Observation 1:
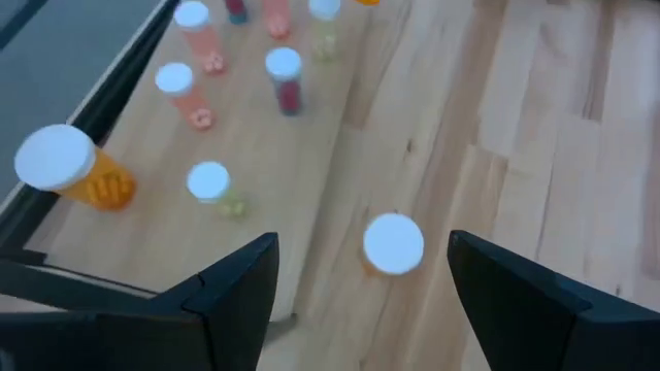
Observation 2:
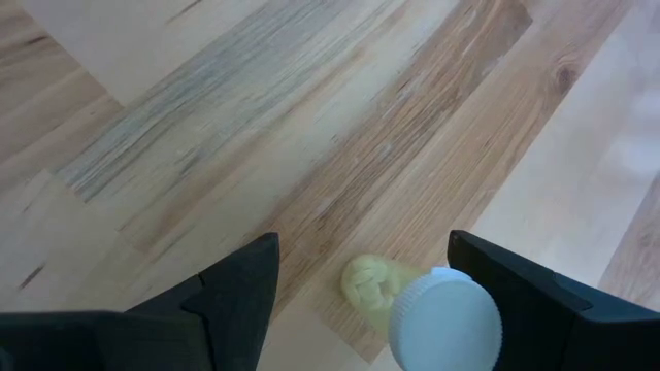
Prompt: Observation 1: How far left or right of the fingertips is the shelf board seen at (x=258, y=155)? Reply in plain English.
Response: My estimate is 7.7 centimeters left.

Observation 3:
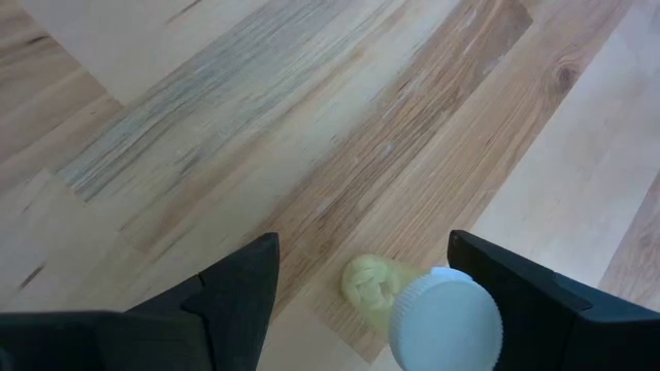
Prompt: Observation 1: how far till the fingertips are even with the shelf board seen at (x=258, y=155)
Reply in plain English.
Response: The shelf board seen at (x=258, y=155): 18.9 centimeters.

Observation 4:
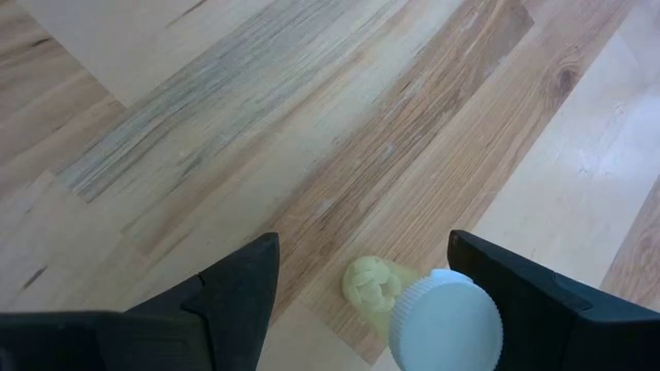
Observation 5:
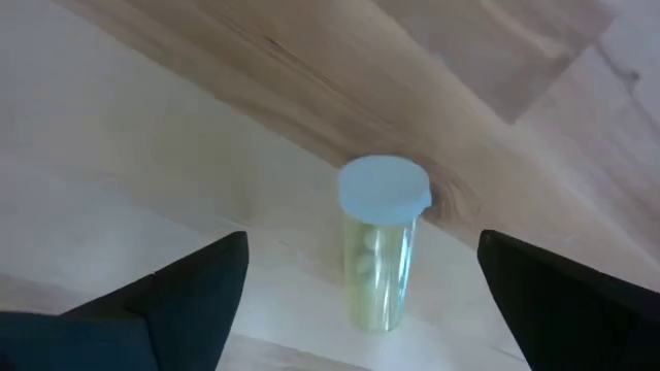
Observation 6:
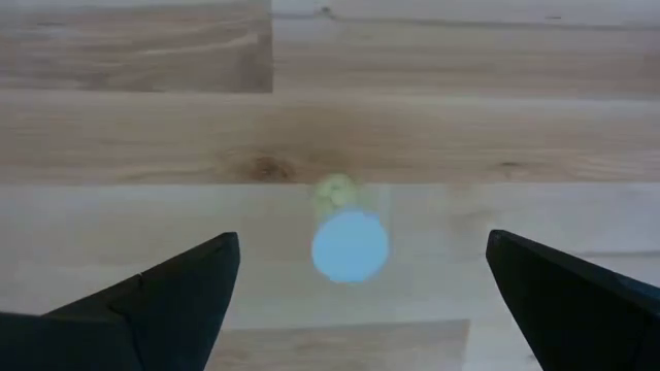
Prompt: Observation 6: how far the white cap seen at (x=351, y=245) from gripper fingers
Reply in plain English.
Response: Distance is 0.5 centimeters.

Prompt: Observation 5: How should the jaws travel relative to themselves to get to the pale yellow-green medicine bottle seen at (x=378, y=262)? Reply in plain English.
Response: Shift 0.7 centimeters right, 1.4 centimeters down and 1.3 centimeters forward.

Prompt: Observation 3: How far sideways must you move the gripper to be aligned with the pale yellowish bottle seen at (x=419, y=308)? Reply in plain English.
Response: I'd say 0.7 centimeters right.

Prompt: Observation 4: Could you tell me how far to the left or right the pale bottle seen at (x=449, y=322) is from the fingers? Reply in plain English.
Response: About 1.5 centimeters right.

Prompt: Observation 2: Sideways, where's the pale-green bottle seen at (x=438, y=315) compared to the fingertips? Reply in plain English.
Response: Roughly 1.0 centimeters right for the pale-green bottle seen at (x=438, y=315).

